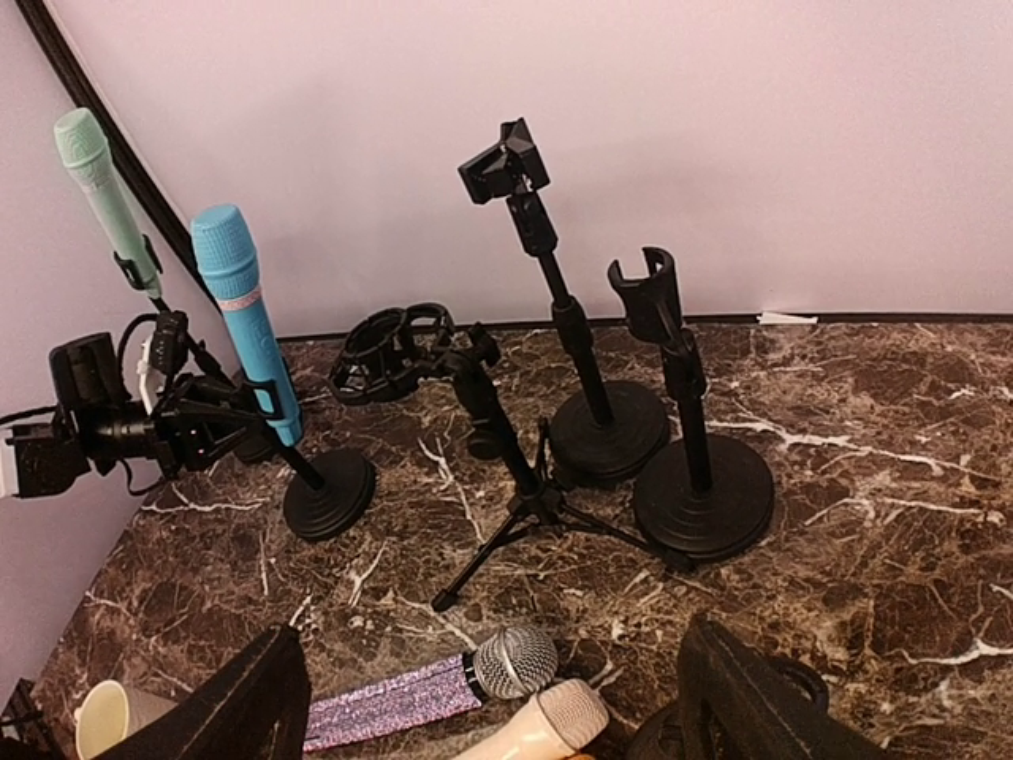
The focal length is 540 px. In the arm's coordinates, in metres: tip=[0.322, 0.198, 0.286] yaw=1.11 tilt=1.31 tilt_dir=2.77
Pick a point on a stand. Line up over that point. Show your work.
Stand: pixel (610, 426)
Where the gripper would land: below the image
Gap right in the image ≈ 0.016 m
Gap up in the image ≈ 0.285 m
Image right, in the arm's axes = (cos(yaw), sin(yaw)) = (cos(1.11), sin(1.11)) = (0.445, 0.896)
Image up, in the arm's axes = (-sin(yaw), cos(yaw)) = (-0.896, 0.445)
Move = gap right * image right + gap up * image up = 0.016 * (0.445, 0.896) + 0.285 * (-0.896, 0.445) = (-0.248, 0.141) m
New position = tip + move = (0.322, 0.198) + (-0.248, 0.141) = (0.074, 0.339) m
Distance to move = sqrt((-0.248)^2 + 0.141^2) = 0.285 m
Lined up already (within 0.02 m)? 0.285 >= 0.02, so no
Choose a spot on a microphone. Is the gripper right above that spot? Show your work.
Microphone: pixel (223, 244)
Where the gripper would land: below the image
Gap right in the image ≈ -0.187 m
Gap up in the image ≈ 0.274 m
Image right, in the arm's axes = (cos(yaw), sin(yaw)) = (cos(1.11), sin(1.11)) = (0.445, 0.896)
Image up, in the arm's axes = (-sin(yaw), cos(yaw)) = (-0.896, 0.445)
Move = gap right * image right + gap up * image up = -0.187 * (0.445, 0.896) + 0.274 * (-0.896, 0.445) = (-0.329, -0.046) m
New position = tip + move = (0.322, 0.198) + (-0.329, -0.046) = (-0.007, 0.152) m
Distance to move = sqrt((-0.329)^2 + (-0.046)^2) = 0.332 m
Lined up (within 0.02 m)? 0.332 >= 0.02, so no
